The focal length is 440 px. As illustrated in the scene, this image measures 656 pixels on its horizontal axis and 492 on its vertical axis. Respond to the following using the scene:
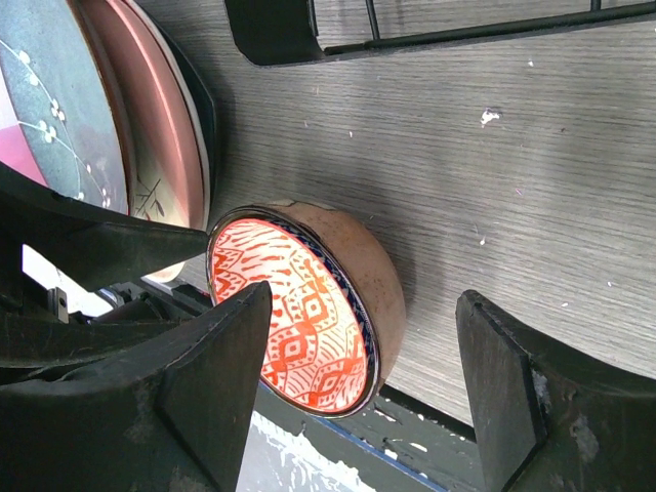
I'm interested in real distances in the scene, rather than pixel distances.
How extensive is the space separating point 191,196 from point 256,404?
9.77 inches

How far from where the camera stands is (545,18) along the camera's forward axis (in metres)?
0.159

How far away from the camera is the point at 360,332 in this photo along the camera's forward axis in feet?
0.674

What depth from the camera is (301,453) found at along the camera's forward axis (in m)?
0.421

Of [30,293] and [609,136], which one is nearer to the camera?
[609,136]

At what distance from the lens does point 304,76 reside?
0.258m

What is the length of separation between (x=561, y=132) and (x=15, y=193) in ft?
0.801

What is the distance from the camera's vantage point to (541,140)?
0.184 meters

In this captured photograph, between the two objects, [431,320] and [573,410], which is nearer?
[573,410]

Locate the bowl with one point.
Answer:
(328, 308)

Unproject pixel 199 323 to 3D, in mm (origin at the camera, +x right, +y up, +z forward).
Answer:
(-31, -19, 112)

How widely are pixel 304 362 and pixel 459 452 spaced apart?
4.76 inches

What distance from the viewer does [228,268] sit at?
276 mm

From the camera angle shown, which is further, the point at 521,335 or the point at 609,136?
the point at 609,136

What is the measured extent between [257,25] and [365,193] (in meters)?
0.108

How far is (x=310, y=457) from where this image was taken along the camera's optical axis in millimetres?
415

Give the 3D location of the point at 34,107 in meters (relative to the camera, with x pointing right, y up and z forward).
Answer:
(-0.245, 0.116, 0.394)

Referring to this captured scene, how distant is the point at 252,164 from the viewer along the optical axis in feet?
1.046
